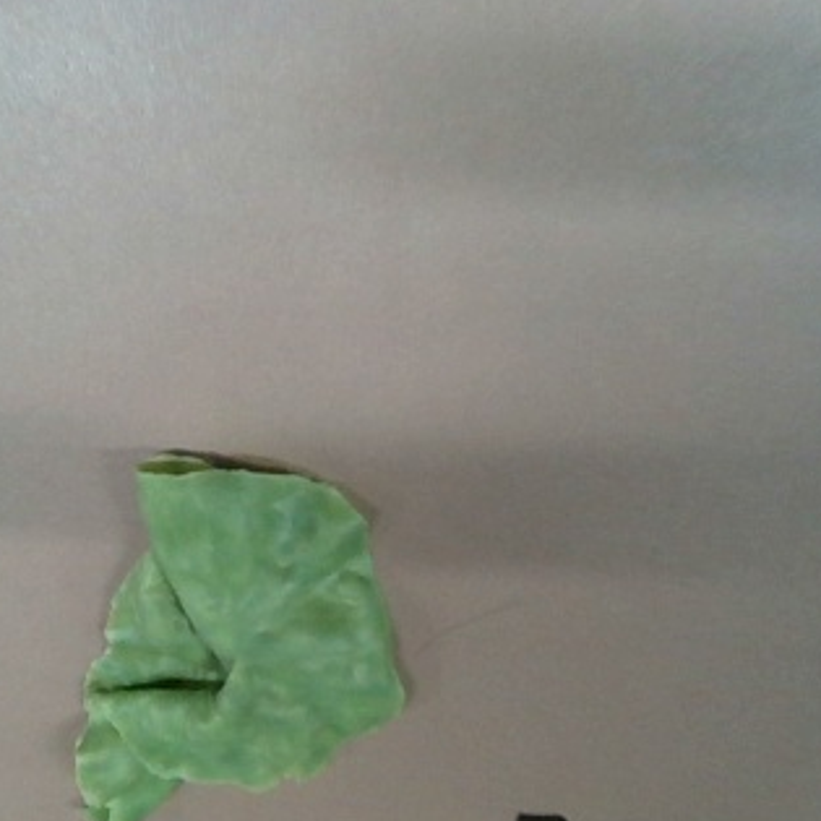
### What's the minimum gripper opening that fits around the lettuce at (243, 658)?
About 8.5 cm, judging by the image.

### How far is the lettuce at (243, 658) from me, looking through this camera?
Approximately 28.4 cm.

